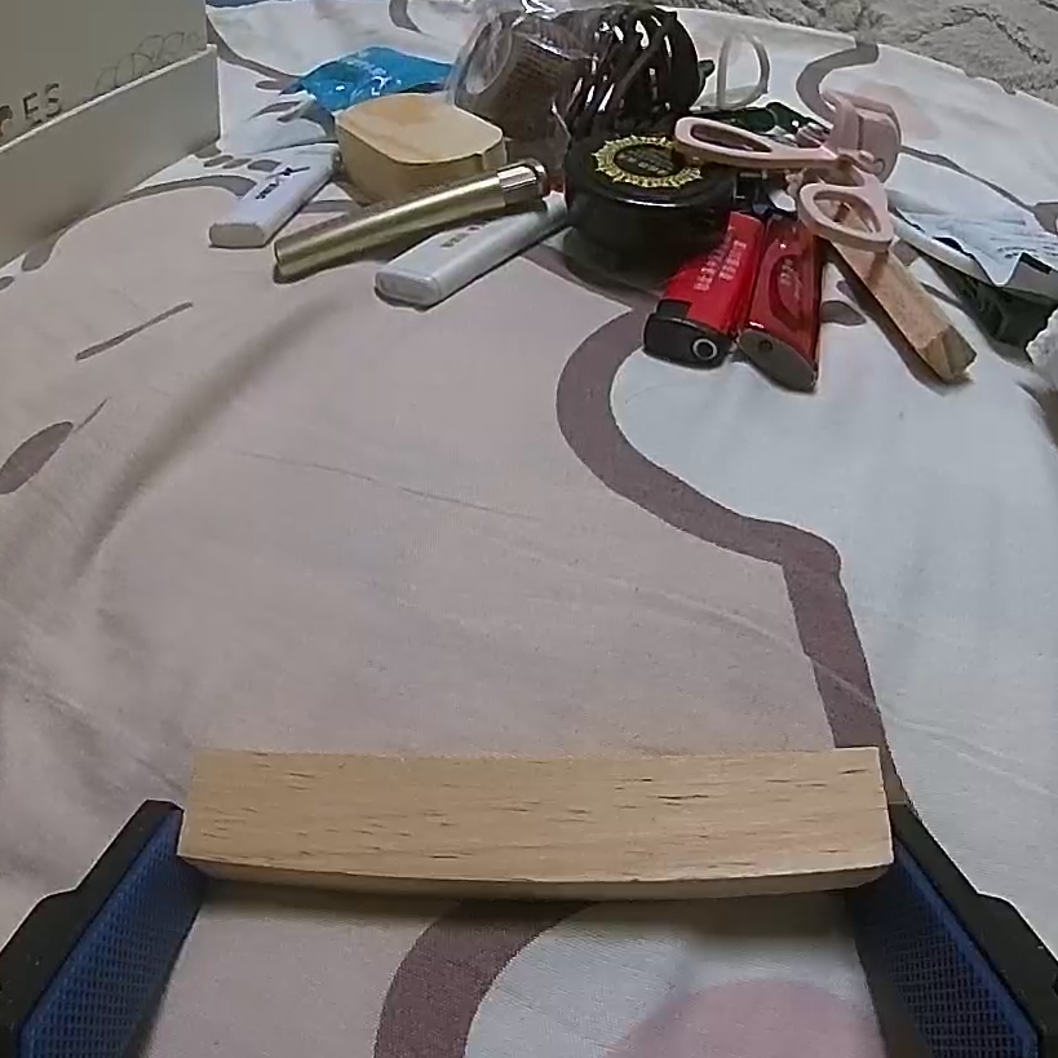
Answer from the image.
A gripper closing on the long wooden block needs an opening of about 1.8cm.
